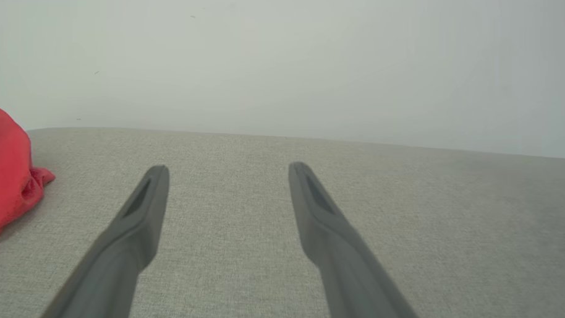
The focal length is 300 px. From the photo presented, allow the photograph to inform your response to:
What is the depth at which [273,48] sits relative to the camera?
0.597m

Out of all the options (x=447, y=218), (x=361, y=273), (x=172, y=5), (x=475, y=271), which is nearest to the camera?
(x=361, y=273)

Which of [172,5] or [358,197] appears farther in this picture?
[172,5]

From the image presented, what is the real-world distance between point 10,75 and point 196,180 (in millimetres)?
582

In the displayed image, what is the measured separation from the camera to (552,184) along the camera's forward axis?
1.466ft

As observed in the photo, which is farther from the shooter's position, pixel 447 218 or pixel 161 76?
pixel 161 76

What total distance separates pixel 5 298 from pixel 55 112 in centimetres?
57.4

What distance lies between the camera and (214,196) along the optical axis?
32.2cm

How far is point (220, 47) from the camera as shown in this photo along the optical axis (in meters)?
0.588

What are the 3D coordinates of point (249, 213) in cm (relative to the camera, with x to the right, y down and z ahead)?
(-3.4, 5.5, 30.6)

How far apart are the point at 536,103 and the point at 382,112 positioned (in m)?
0.338

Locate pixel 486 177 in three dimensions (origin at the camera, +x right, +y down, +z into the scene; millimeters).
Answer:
(275, 24, 438)

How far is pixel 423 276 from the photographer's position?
0.266 metres

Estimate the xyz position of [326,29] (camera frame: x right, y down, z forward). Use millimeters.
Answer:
(84, -251, 589)

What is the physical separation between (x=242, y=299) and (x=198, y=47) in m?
0.505

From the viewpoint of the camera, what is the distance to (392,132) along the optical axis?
709mm

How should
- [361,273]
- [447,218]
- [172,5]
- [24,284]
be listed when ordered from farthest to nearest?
[172,5], [447,218], [24,284], [361,273]

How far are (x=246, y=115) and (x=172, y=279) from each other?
473 mm

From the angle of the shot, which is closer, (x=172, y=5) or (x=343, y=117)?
(x=172, y=5)

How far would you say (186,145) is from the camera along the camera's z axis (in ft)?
1.413

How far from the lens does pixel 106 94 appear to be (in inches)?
24.14

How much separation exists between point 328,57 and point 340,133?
0.569 ft

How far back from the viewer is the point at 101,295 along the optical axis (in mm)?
60
